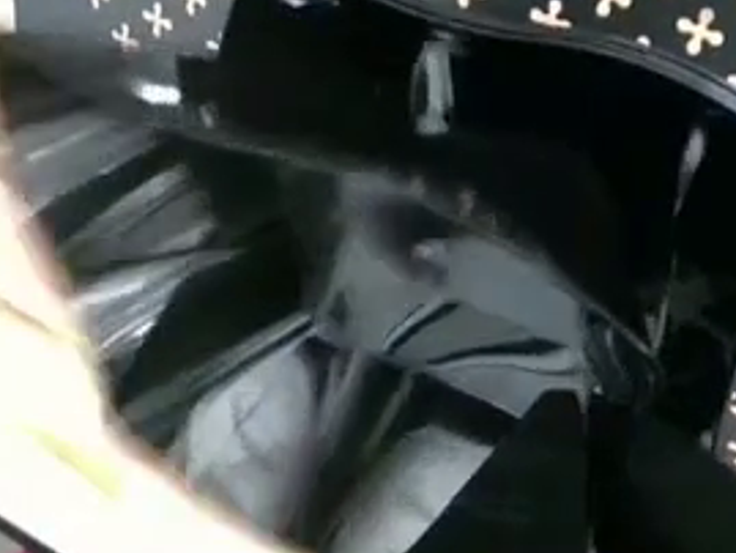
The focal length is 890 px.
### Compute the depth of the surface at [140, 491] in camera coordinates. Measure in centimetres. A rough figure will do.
59 centimetres

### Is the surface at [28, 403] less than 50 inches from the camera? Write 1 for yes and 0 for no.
1

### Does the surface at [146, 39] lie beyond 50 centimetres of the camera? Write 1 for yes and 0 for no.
0

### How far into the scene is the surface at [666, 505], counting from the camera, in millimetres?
71 millimetres

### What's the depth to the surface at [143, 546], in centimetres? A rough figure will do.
62 centimetres

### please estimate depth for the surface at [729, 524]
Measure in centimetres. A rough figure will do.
7 centimetres

